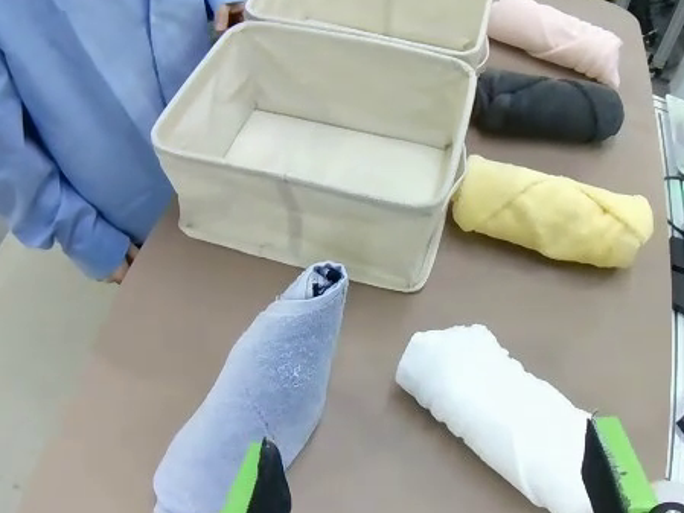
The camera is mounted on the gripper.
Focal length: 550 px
What's the z-distance of the spot at <383, 166> from the camera (inches)? No need to be exact.
=> Approx. 26 in.
Which is nearest the camera out of the spot at <223, 446> and the spot at <380, 235>?
=> The spot at <223, 446>.
Okay, the spot at <104, 303> versus the spot at <262, 512>: which one's closer to the camera?
=> The spot at <262, 512>.
Is the spot at <593, 92> less than 20 in away from where the picture was taken?
=> No.
Estimate how far the spot at <380, 235> lies from the spot at <386, 347> in the physical scene. Use inches. No need to be exact.
=> Approx. 4 in.
